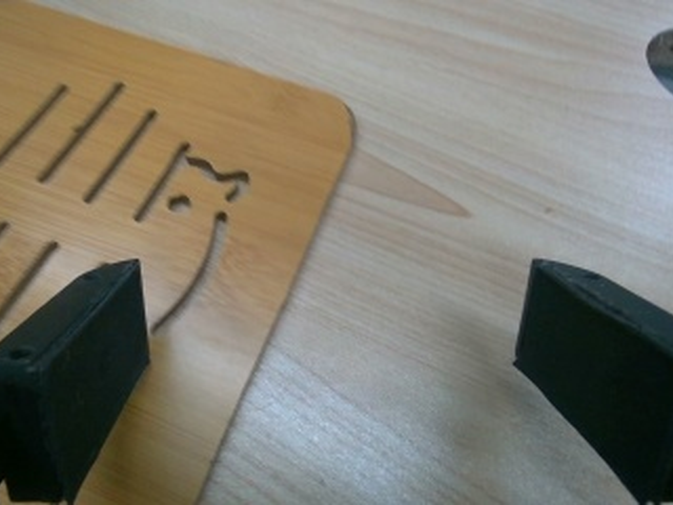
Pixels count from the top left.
**Question:** What depth would a depth sensor at the camera report for pixel <127, 190>?
**Answer:** Approx. 119 millimeters

**Question:** how far apart pixel <266, 432> and pixel <156, 247>
**Answer:** Approx. 53 millimeters

**Question:** Depth reading at pixel <266, 432>?
**Answer:** Approx. 98 millimeters

**Question:** Estimate, in the real 3D scene, the distance from pixel <354, 474> to pixel <259, 268>.
**Answer:** Approx. 51 millimeters

**Question:** For the log: distance between pixel <131, 36> and pixel <127, 190>?
**Answer:** Approx. 64 millimeters

